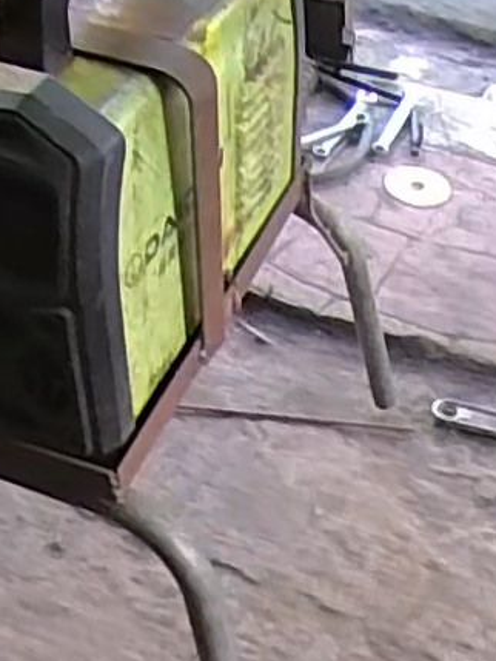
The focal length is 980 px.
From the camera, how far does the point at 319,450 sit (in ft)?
2.80

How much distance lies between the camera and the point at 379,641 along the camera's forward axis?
28.53 inches

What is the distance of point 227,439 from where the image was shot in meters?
0.85

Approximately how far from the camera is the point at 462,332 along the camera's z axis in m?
0.95

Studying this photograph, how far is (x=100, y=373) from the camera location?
484 millimetres

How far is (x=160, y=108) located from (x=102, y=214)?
64 millimetres

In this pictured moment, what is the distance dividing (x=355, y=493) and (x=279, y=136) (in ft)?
1.10

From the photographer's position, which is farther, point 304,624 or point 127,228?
point 304,624

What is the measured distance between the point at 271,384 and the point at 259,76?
0.40 meters

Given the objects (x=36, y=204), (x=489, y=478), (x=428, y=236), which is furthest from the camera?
(x=428, y=236)

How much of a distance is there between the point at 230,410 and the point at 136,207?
441mm

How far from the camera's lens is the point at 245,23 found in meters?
0.52

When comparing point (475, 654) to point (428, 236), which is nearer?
point (475, 654)

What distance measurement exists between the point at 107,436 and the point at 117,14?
0.21m

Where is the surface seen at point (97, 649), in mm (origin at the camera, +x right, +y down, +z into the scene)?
(-108, 230, 710)

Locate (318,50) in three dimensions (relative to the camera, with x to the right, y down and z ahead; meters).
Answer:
(0.090, -0.358, 1.243)

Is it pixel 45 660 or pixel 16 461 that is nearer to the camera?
pixel 16 461

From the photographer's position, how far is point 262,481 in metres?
0.82

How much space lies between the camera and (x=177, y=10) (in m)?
0.49

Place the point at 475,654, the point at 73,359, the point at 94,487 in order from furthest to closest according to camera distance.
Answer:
the point at 475,654
the point at 94,487
the point at 73,359

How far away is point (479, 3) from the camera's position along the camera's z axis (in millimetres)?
1704

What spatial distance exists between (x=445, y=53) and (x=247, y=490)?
1.08m

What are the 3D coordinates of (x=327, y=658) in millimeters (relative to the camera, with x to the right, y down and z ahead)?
(58, 239, 712)
